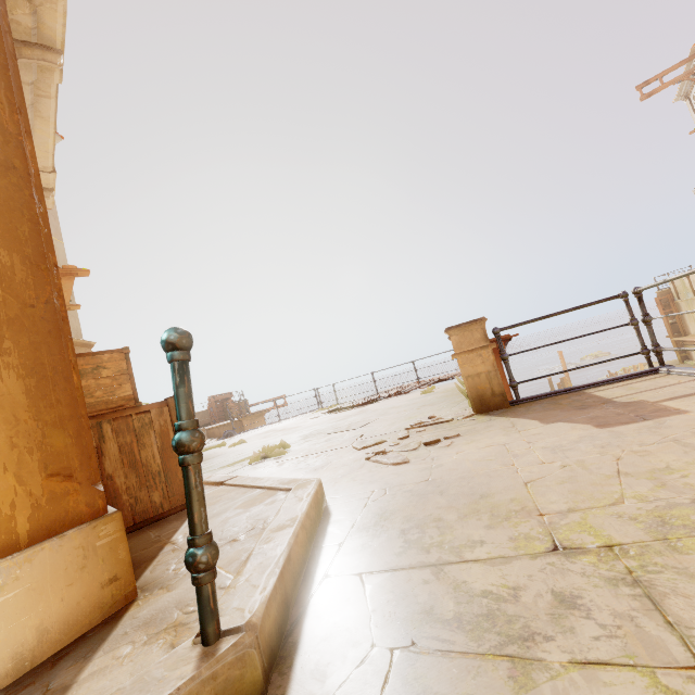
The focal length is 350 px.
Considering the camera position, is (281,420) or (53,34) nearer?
(53,34)

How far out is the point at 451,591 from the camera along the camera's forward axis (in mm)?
1289

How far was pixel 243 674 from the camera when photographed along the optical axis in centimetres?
103

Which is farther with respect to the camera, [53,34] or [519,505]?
[53,34]

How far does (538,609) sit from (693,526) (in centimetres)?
72

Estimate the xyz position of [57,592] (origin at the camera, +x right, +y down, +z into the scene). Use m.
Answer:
(-1.14, 0.96, 1.37)

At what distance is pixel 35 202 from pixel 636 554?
3.00 m

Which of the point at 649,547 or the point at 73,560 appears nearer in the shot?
the point at 649,547

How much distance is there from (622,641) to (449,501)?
1.19 m

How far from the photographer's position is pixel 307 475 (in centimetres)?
376

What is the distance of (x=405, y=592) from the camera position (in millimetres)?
1355

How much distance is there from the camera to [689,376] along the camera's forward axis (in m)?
3.45

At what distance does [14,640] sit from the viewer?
124 centimetres

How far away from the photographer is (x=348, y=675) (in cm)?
104

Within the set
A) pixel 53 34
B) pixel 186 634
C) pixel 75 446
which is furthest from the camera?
pixel 53 34

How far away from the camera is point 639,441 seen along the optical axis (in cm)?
219

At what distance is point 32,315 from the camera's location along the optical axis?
5.23 ft

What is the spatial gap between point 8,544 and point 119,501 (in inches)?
62.6

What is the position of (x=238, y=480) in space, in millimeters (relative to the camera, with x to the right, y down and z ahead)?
(-1119, 1364, 3562)

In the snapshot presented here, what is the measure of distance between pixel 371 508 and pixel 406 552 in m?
0.68

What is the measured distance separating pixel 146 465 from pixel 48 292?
1.79 metres

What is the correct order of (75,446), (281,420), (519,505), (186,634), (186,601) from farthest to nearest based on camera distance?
(281,420)
(519,505)
(75,446)
(186,601)
(186,634)

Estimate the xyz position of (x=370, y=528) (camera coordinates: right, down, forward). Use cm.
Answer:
(14, 105, 201)
